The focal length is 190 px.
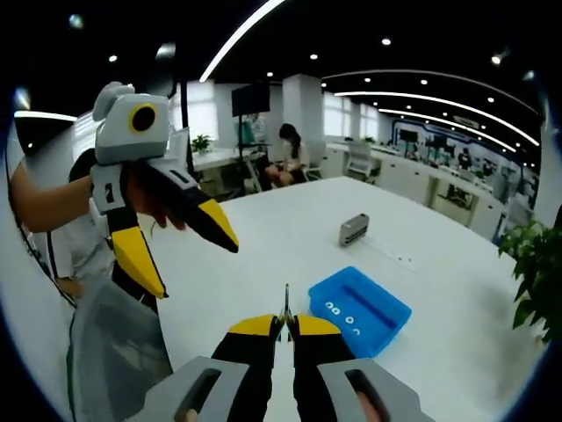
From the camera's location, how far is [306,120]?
3.697 m

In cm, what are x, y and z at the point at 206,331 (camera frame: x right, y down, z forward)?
(-13.8, 19.2, 27.8)

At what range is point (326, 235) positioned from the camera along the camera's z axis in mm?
558

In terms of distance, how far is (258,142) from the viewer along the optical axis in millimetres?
1737

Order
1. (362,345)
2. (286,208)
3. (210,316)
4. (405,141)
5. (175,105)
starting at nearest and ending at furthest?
(362,345)
(210,316)
(286,208)
(175,105)
(405,141)

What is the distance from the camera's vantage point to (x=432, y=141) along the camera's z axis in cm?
353.9

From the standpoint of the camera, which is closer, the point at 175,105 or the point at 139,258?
the point at 139,258

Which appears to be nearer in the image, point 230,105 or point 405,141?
point 230,105

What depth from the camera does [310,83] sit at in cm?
324.5

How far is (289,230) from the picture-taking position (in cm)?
58.0

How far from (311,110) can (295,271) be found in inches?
166.95

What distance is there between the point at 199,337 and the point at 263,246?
29.8 cm

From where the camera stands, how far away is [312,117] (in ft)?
12.248

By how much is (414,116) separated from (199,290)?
7.461 m

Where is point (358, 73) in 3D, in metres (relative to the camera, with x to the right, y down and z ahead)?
(1.636, -3.279, 2.764)

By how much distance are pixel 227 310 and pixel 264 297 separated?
3.14 inches

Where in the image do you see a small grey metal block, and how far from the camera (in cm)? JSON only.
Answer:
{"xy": [353, 229], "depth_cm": 48.4}

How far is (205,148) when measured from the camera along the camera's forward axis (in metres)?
2.659
